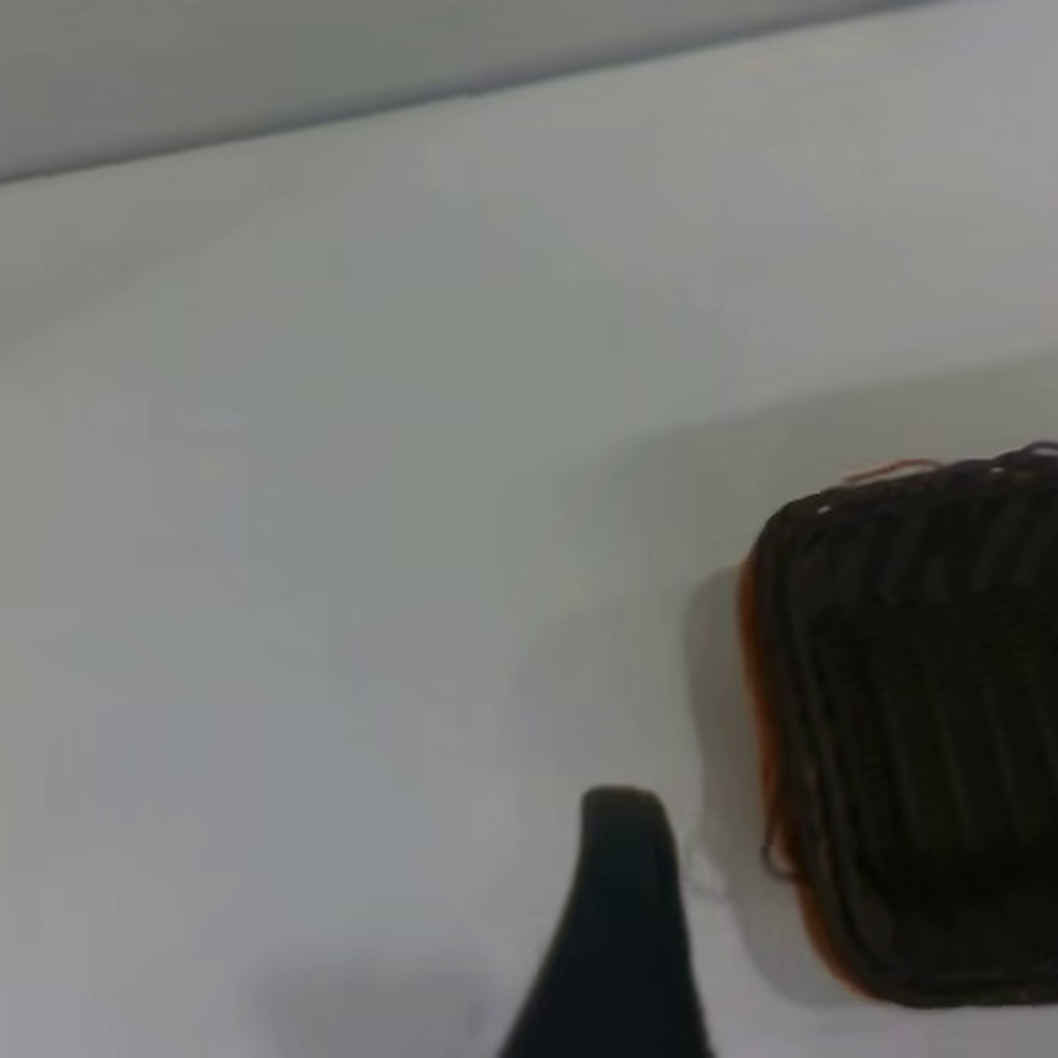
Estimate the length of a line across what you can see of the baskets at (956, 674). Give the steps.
Real span ≈ 20.3 cm
Endpoints: (956, 463), (956, 1006)
Span in the image = 1006 − 463 = 543 px
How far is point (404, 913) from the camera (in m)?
0.600
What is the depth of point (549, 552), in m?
0.654
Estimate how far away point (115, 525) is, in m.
0.663
